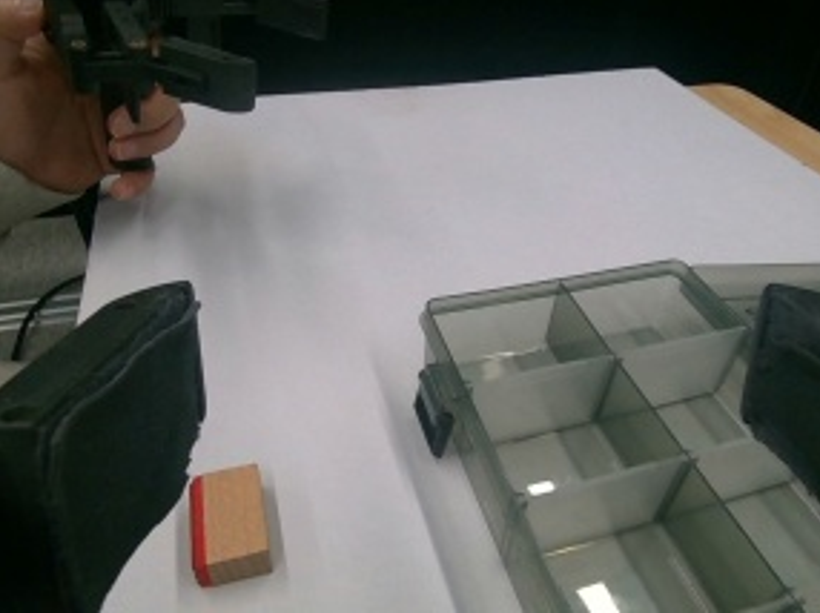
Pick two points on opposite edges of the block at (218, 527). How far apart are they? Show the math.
Actual span: about 2.6 cm
Opposite edges: (188, 533), (267, 518)
Span in the image = sqrt((267 - 188)^2 + (533 - 518)^2) = 80 px
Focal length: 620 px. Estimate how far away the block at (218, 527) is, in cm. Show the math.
Depth = focal length * actual span / span in the image = 620 * 2.6 / 80 = 20.1 cm
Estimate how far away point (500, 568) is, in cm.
21.8
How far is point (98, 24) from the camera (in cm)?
28.3
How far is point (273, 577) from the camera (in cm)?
21.2
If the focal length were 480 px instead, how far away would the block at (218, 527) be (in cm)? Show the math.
Depth = focal length * actual span / span in the image = 480 * 2.6 / 80 = 15.6 cm
